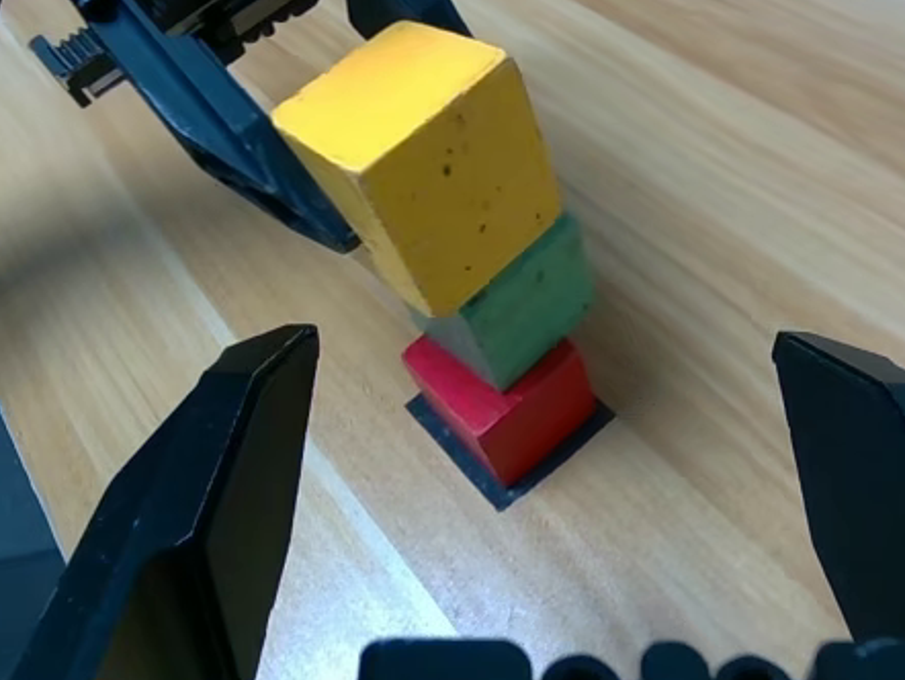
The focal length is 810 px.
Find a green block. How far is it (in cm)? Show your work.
Location: (531, 306)
Edge pixels: (455, 353), (589, 265)
Span in pixels = √((589 − 455)² + (353 − 265)²) = 160 px
Actual span ≈ 4.4 cm
Depth = focal length × actual span ÷ span in pixels = 810 × 4.4 ÷ 160 = 22.3 cm
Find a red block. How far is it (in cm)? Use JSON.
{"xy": [506, 408], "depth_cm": 22.8}
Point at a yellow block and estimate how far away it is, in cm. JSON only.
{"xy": [459, 187], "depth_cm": 17.1}
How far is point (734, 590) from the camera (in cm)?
22.3
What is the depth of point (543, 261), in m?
0.209
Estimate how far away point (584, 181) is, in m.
0.321
